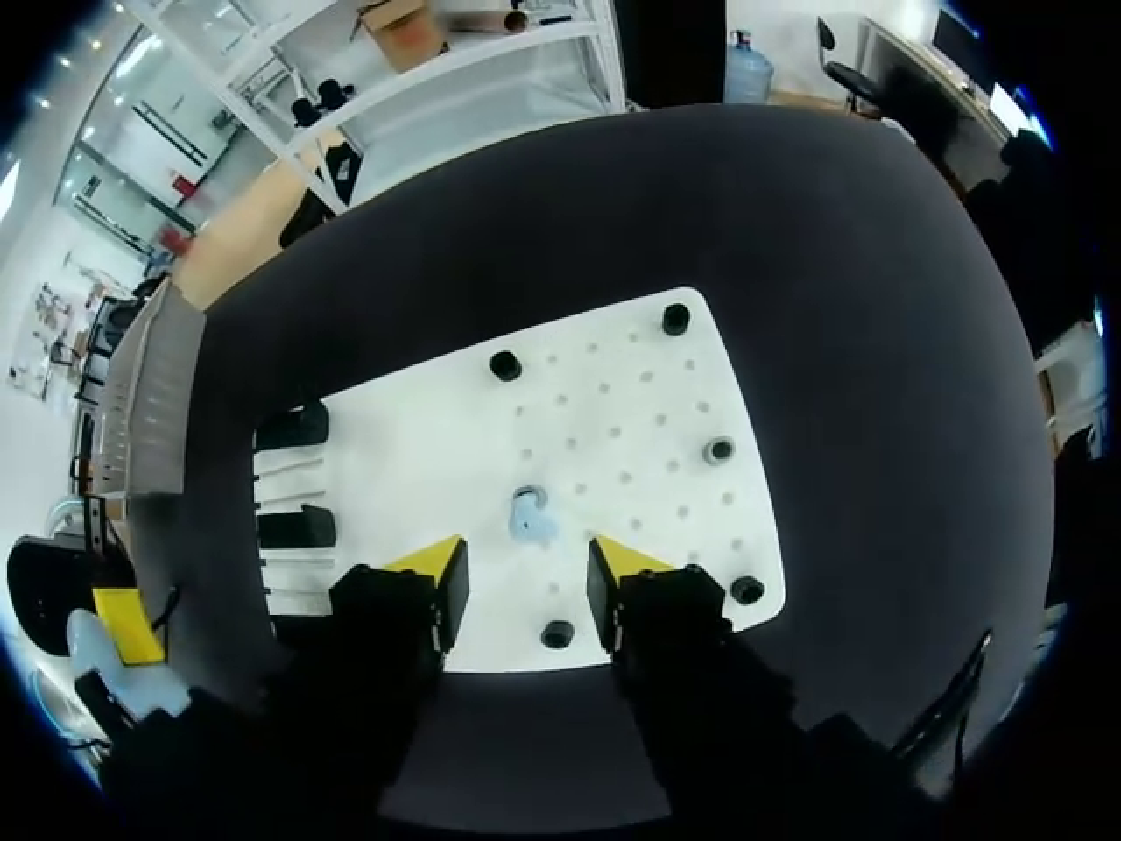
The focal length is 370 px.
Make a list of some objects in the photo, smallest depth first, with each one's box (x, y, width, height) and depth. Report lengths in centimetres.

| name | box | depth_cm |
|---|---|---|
| black cylindrical knob | [730, 576, 35, 28] | 11.7 |
| black cylindrical knob | [541, 620, 34, 30] | 13.1 |
| light blue plastic part | [510, 489, 47, 56] | 15.0 |
| black cylindrical knob | [662, 303, 28, 33] | 15.5 |
| white perforated board | [256, 289, 529, 382] | 15.6 |
| black cylindrical knob | [489, 350, 33, 32] | 16.4 |
| white metal shelf | [352, 79, 254, 128] | 113.4 |

